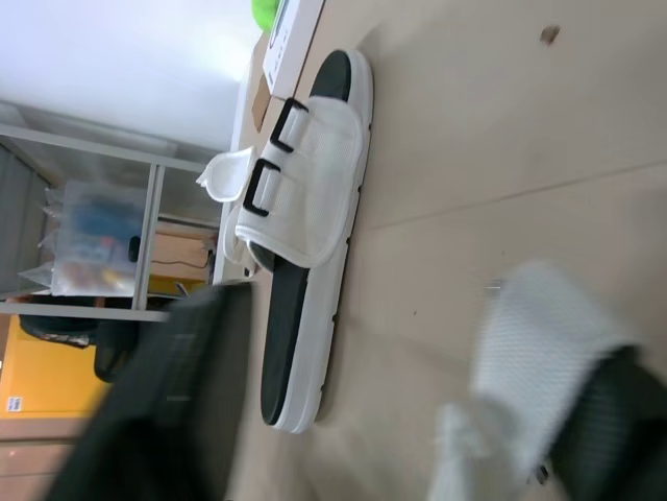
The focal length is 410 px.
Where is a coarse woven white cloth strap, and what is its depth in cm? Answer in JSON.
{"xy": [302, 187], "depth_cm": 25.3}
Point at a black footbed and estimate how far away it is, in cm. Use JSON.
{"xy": [335, 75], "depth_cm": 28.8}
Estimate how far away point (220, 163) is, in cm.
39.0
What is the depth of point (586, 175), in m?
0.129
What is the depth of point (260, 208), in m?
0.238
